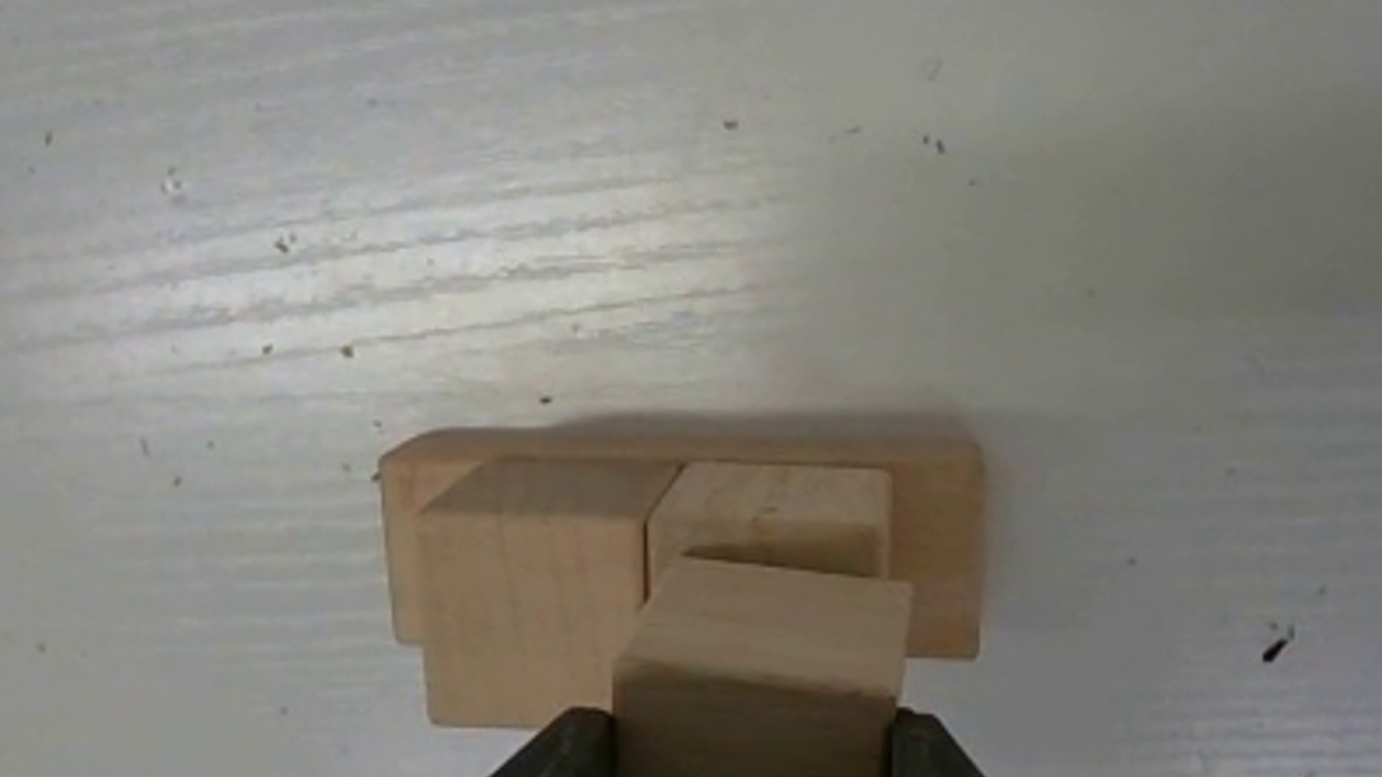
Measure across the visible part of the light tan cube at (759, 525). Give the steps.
Actual span: about 2.9 cm
Edge pixels: (652, 525), (890, 525)
Apparent span = 890 - 652 = 238 px
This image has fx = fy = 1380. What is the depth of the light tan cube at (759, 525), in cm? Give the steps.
Distance from the camera = focal length * actual span / apparent span = 1380 * 2.9 / 238 = 16.8 cm
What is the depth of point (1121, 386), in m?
0.203
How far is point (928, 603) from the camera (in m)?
0.204
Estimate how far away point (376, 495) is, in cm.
21.9
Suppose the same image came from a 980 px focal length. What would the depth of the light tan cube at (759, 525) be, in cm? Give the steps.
Distance from the camera = focal length * actual span / apparent span = 980 * 2.9 / 238 = 11.9 cm
